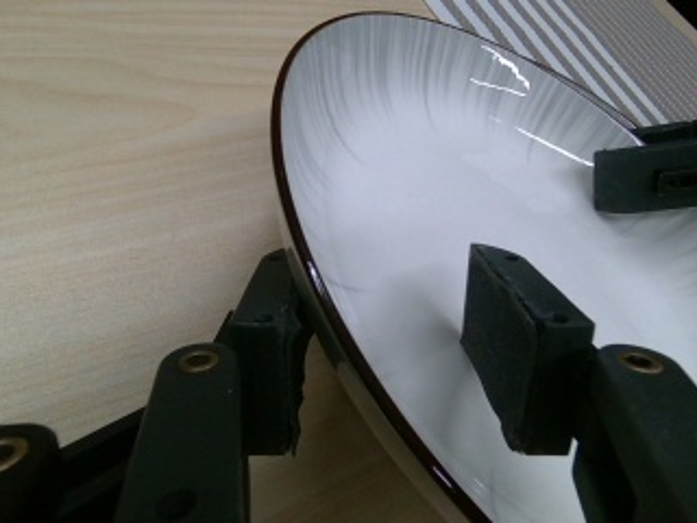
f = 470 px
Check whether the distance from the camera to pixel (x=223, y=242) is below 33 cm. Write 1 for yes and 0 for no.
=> 1
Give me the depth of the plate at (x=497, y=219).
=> 17.7 cm.
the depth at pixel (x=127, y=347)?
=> 12.4 cm.
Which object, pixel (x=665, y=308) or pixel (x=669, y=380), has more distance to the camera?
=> Pixel (x=665, y=308).
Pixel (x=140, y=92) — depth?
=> 16.7 cm.
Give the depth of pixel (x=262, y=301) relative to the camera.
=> 8.0 cm.
